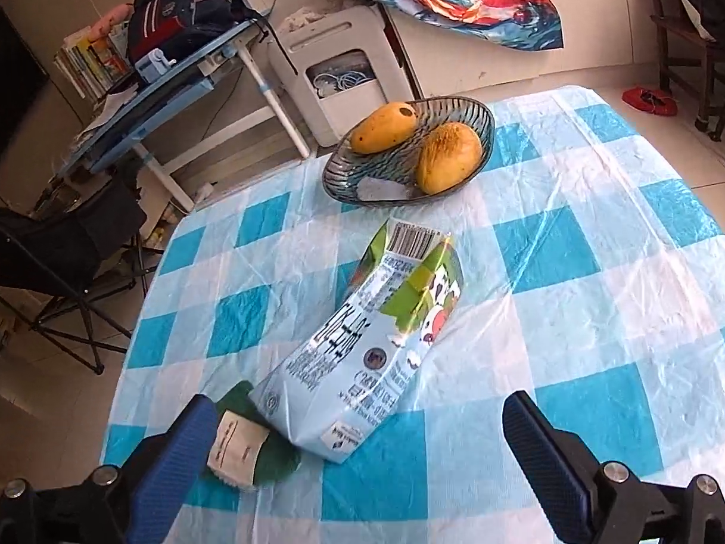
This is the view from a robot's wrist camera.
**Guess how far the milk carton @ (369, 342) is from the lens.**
It's roughly 15.7 centimeters from the lens.

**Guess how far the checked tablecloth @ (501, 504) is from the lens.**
It's roughly 12.4 centimeters from the lens.

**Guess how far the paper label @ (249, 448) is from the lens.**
It's roughly 16.4 centimeters from the lens.

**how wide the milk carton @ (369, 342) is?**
roughly 4.7 centimeters

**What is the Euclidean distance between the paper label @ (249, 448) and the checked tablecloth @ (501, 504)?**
The distance is about 11.9 centimeters.

